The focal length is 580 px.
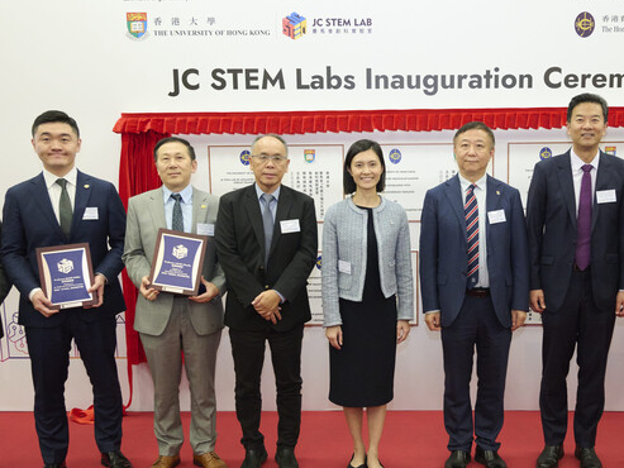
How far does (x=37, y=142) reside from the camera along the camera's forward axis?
346 cm

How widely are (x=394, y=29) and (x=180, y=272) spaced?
7.30 ft

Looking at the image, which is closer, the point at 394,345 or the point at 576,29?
the point at 394,345

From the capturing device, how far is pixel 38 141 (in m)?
3.46

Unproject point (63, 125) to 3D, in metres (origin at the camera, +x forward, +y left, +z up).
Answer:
(3.46, 1.29, 0.57)

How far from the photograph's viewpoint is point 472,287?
3.06 m

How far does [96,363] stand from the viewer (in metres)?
3.50

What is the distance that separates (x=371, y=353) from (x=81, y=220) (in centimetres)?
173

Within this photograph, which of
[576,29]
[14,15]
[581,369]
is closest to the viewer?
[581,369]

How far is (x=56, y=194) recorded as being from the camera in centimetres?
351

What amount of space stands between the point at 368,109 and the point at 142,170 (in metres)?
1.64

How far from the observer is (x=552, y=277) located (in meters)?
3.02

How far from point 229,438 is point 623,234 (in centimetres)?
281

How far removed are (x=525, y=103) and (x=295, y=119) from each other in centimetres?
162

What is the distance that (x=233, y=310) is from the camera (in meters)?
3.28

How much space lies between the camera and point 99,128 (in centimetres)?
454

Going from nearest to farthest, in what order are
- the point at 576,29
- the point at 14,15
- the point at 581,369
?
the point at 581,369, the point at 576,29, the point at 14,15

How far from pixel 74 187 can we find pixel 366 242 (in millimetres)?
1691

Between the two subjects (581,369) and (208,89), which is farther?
(208,89)

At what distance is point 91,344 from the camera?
348 centimetres

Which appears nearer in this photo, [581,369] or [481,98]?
[581,369]

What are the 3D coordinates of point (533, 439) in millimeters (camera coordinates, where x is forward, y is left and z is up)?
(3605, -1460, -1358)

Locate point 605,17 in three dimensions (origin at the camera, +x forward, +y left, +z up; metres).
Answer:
(3.84, -2.03, 1.50)
